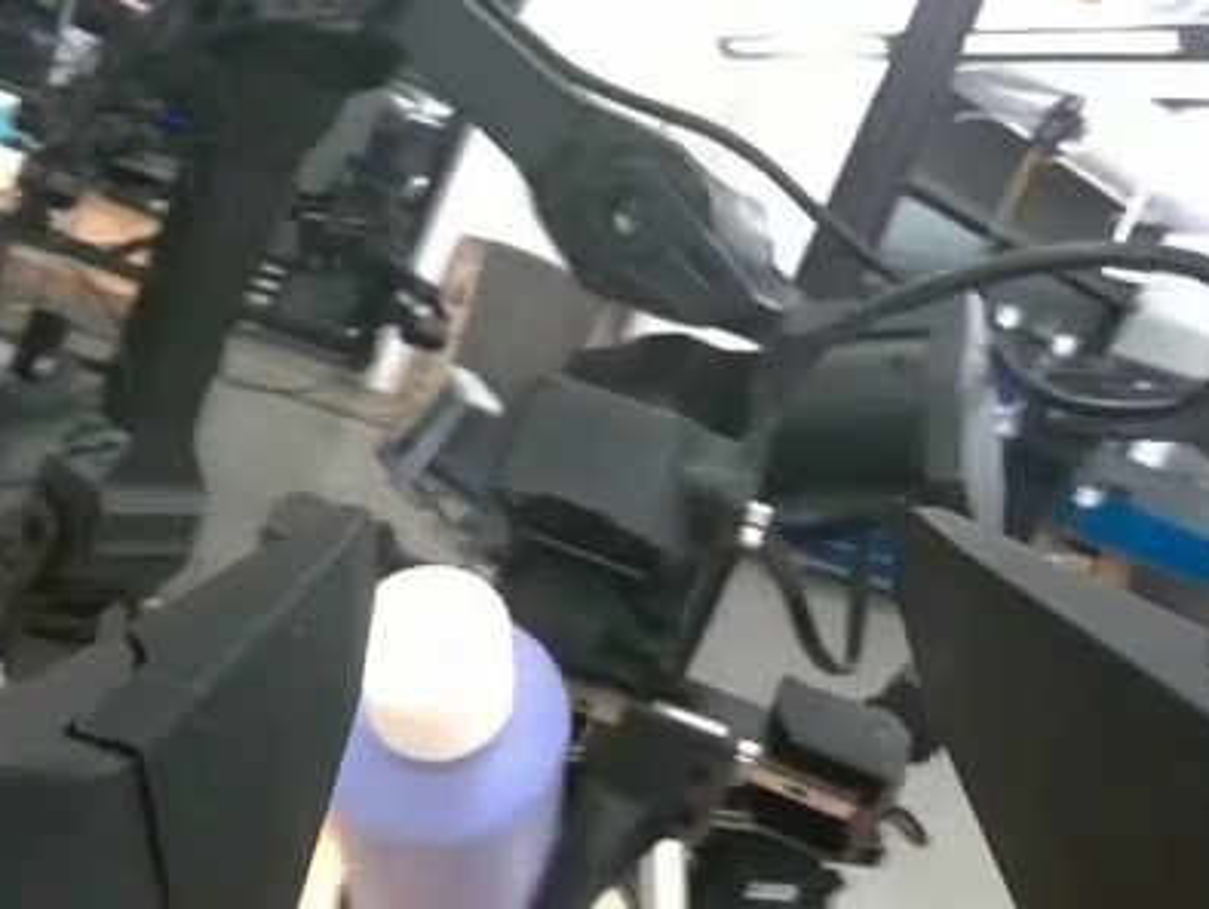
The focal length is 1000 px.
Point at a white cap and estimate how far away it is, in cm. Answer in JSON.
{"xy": [443, 628], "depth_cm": 17.6}
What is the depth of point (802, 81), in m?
4.728
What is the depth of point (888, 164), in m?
0.608
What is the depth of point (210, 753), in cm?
6.5
